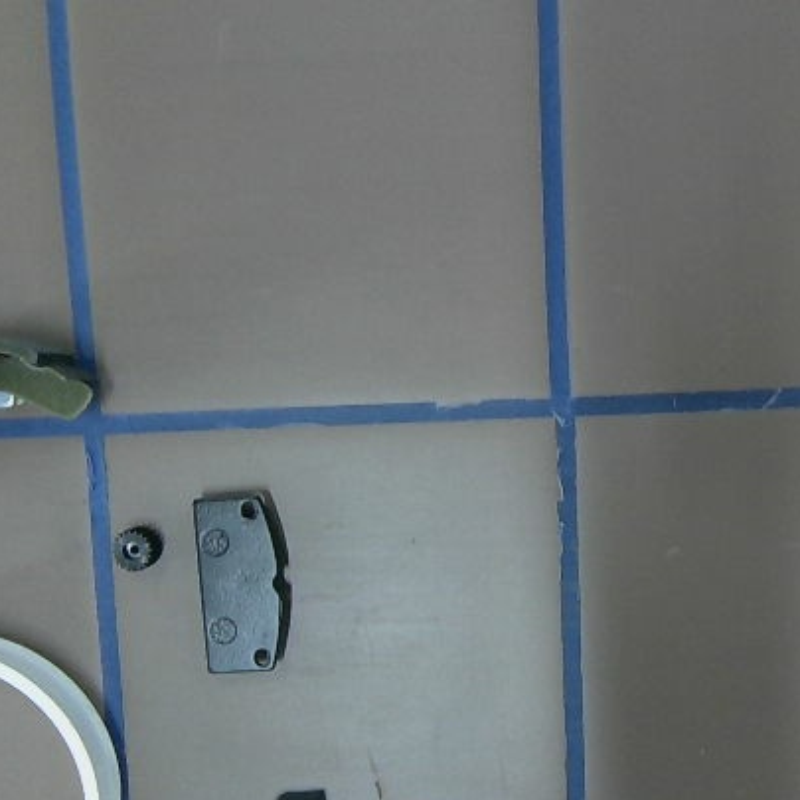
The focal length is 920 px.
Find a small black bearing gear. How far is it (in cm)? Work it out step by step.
Location: (137, 548)
Endpoints: (113, 548), (162, 548)
Apparent span = 162 - 113 = 49 px
Actual span: about 2.3 cm
Depth = focal length * actual span / apparent span = 920 * 2.3 / 49 = 43.2 cm
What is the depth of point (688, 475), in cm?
45.6
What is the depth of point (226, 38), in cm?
44.3
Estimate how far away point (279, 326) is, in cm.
45.6
